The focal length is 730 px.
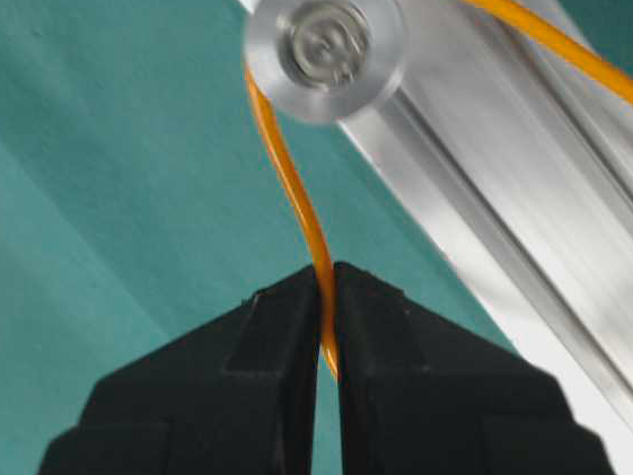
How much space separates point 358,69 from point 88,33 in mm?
110

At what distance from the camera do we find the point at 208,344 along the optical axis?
0.097 m

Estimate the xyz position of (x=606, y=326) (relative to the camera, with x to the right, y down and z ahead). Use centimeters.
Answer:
(7.8, 2.4, 19.6)

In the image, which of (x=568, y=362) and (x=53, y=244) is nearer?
(x=568, y=362)

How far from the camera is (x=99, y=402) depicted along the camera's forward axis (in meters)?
0.078

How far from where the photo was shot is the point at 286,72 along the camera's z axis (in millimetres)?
151

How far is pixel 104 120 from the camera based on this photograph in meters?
0.229

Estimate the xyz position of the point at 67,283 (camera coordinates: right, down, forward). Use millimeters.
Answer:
(-84, 16, 247)

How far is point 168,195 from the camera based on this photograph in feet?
0.767

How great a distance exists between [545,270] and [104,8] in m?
0.148

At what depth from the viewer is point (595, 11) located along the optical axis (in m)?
0.198

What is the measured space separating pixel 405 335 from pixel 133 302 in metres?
0.163

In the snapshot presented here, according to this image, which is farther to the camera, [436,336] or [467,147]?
[467,147]

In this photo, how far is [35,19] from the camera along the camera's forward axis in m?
0.223

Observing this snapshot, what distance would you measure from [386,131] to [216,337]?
107 millimetres

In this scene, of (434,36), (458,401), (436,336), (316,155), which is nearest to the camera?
(458,401)

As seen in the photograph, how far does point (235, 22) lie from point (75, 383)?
13.6 cm

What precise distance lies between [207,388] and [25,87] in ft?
0.588

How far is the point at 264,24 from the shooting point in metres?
0.147

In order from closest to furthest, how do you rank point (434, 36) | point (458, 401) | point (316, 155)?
1. point (458, 401)
2. point (434, 36)
3. point (316, 155)

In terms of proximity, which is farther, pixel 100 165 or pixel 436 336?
pixel 100 165

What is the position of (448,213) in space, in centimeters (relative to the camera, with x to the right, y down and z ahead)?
(3.5, -0.6, 19.6)

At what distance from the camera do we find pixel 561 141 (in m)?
0.187
